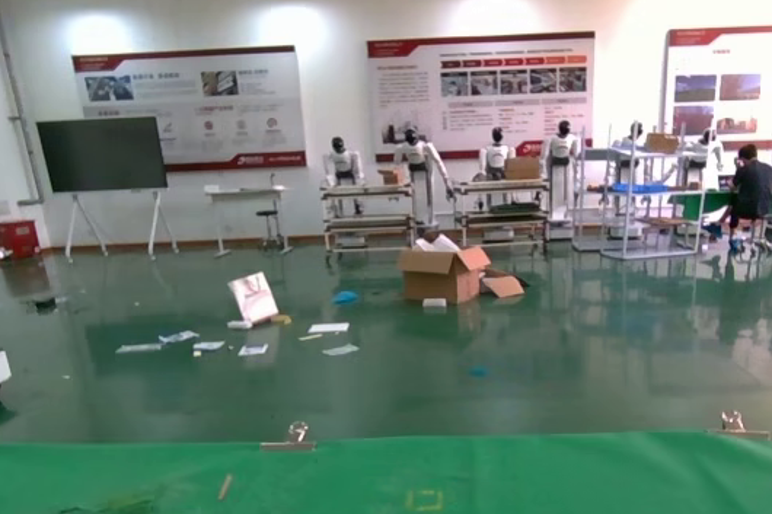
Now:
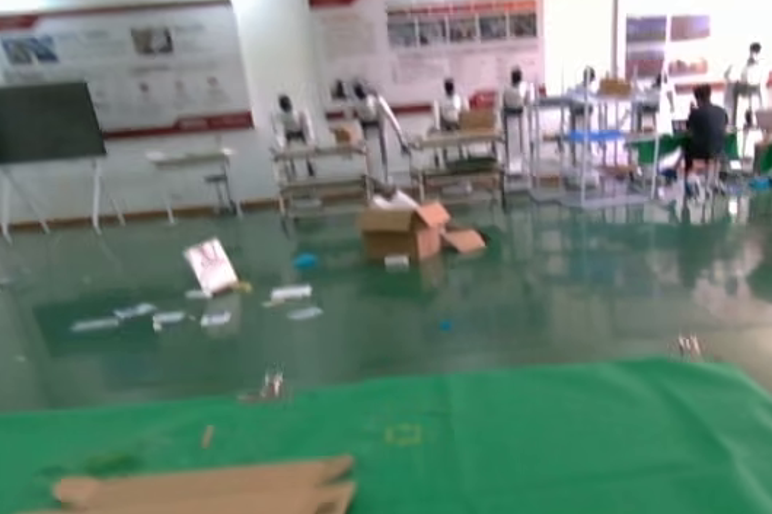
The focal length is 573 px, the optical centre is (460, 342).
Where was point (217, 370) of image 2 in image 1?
[251, 401]
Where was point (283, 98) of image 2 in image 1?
[336, 140]
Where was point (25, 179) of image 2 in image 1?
[90, 205]
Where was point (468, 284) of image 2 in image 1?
[504, 330]
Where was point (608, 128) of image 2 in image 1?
[653, 182]
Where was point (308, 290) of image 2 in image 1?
[345, 327]
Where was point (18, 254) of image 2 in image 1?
[77, 274]
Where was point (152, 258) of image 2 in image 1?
[199, 286]
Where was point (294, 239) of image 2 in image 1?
[337, 275]
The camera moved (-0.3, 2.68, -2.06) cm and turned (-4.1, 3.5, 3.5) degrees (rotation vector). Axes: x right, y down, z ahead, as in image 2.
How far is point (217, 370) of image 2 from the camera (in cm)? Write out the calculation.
In image 1: (251, 401)
Lens distortion: small
With the camera's turn undone = (251, 401) rotated by (4.1, -3.5, -3.5) degrees = (215, 375)
Disparity in y = 375 - 370 = 5 px, too small to triangulate
Depth ≈ 293.9 cm
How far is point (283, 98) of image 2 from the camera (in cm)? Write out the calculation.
In image 1: (336, 140)
Lens distortion: small
With the camera's turn undone = (336, 140) rotated by (4.1, -3.5, -3.5) degrees = (281, 98)
Disparity in x = 281 - 283 = -2 px, too small to triangulate
Depth ≈ 668.4 cm
